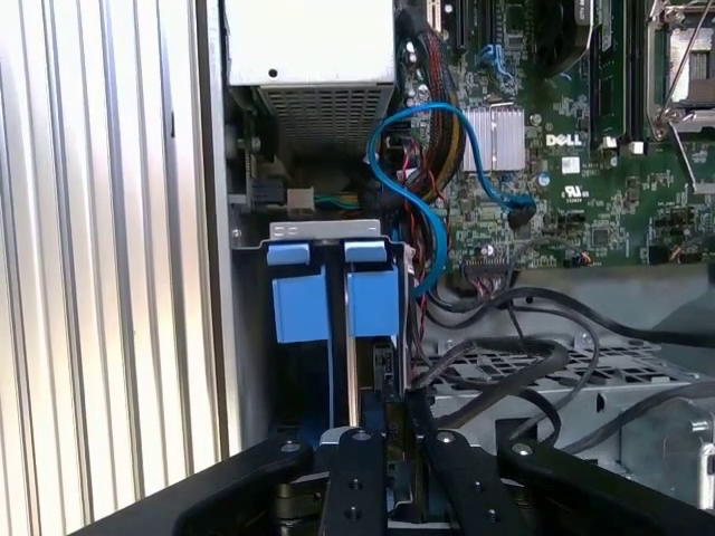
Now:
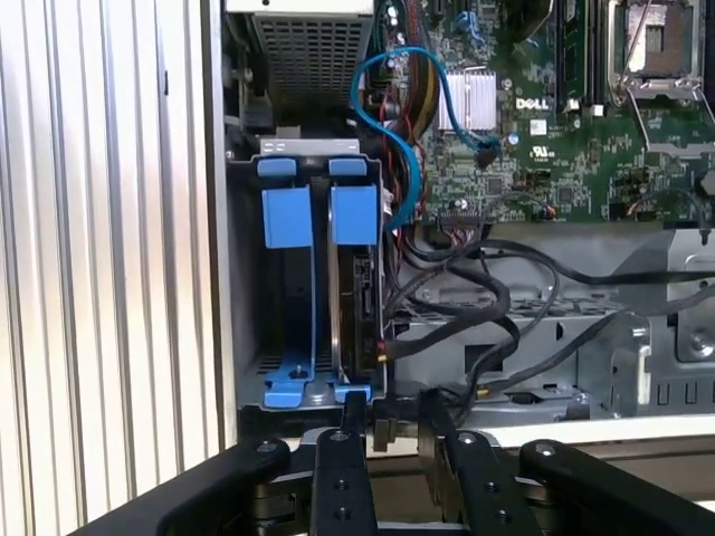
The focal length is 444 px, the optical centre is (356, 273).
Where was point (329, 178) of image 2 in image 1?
[345, 261]
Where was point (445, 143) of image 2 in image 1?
[469, 186]
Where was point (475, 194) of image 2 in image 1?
[502, 239]
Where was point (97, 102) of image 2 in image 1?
[101, 150]
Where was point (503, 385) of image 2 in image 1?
hidden
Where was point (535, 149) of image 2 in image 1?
[567, 188]
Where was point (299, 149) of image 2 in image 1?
[313, 231]
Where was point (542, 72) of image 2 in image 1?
[574, 105]
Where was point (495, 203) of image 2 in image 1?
[524, 249]
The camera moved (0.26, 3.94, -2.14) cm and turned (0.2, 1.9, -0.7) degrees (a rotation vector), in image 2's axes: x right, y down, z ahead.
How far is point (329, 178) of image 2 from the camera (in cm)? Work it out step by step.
Same point in image 1: (345, 261)
Lens distortion: small
Without the rotation = (345, 261) rotated by (-0.2, -1.9, 0.7) degrees = (330, 262)
Disparity in y = 262 - 178 = 84 px
Pixels from centre = 262 - 273 = -11 px
Depth = (focal length * move down - pixels from centre * move ahead) / disparity = (444 * 3.94 - (-11) * (-2.14)) / 84 = (1749.36 - 23.54) / 84 = 1725.82 / 84 = 20.5 cm
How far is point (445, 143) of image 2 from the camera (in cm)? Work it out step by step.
Same point in image 1: (469, 186)
Lens distortion: small
Without the rotation = (469, 186) rotated by (-0.2, -1.9, 0.7) degrees = (454, 190)
Disparity in y = 190 - 143 = 47 px
Pixels from centre = 190 - 273 = -83 px
Depth = (focal length * move down - pixels from centre * move ahead) / disparity = (444 * 3.94 - (-83) * (-2.14)) / 47 = (1749.36 - 177.62) / 47 = 1571.74 / 47 = 33.4 cm
